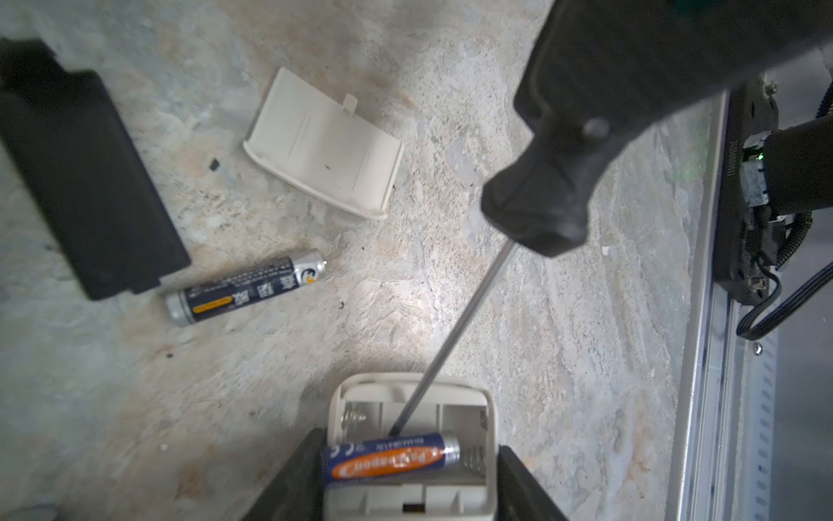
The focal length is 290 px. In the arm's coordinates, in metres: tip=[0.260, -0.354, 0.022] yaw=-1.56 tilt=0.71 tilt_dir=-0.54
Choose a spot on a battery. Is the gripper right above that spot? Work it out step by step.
Battery: pixel (198, 302)
Spot straight below the gripper: (399, 446)
Offset right in the image ≈ -0.058 m
Offset up in the image ≈ 0.043 m
Image right, in the arm's axes = (cos(yaw), sin(yaw)) = (cos(-1.56), sin(-1.56)) = (0.011, -1.000)
Image up, in the arm's axes = (-sin(yaw), cos(yaw)) = (1.000, 0.011)
Move = offset right * image right + offset up * image up = -0.058 * (0.011, -1.000) + 0.043 * (1.000, 0.011) = (0.042, 0.058) m
Target = tip + move = (0.260, -0.354) + (0.042, 0.058) = (0.302, -0.296) m
Length of the move = sqrt(0.042^2 + 0.058^2) = 0.072 m
Lined up (within 0.02 m)? 0.072 >= 0.02, so no
